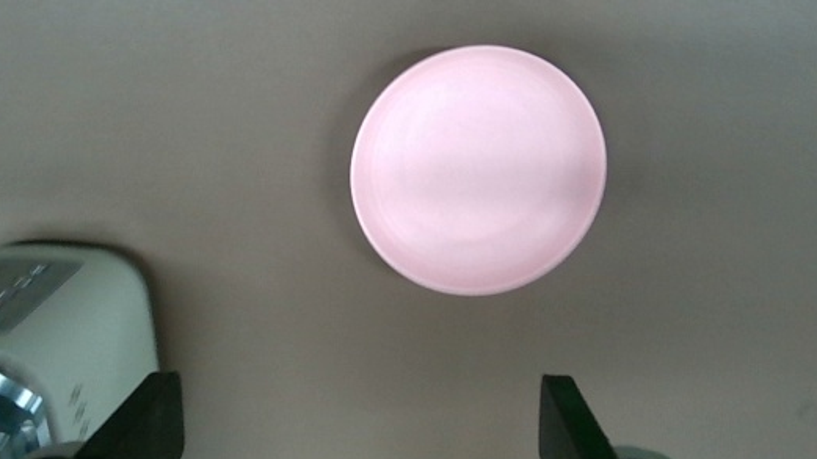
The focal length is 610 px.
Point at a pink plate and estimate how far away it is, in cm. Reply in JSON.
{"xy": [477, 169], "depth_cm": 49.4}
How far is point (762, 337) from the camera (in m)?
0.552
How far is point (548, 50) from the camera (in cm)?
47.4
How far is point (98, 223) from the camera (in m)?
0.494
